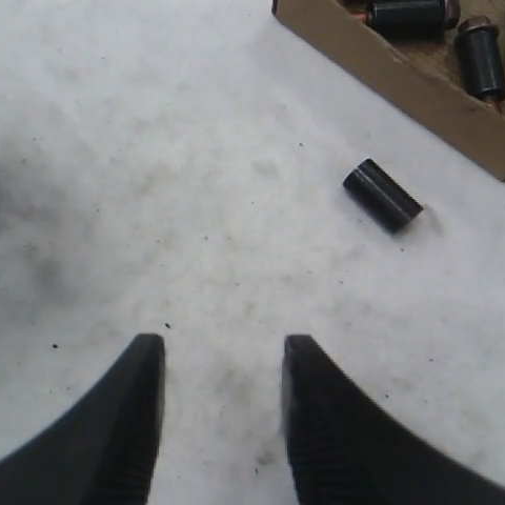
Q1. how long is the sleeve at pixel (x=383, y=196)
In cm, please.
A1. 3.4

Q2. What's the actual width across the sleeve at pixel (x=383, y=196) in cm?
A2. 1.8

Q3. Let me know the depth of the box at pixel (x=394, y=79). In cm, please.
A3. 24.4

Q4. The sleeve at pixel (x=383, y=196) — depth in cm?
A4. 23.1

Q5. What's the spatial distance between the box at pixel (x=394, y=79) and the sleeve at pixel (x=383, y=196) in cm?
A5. 5.8

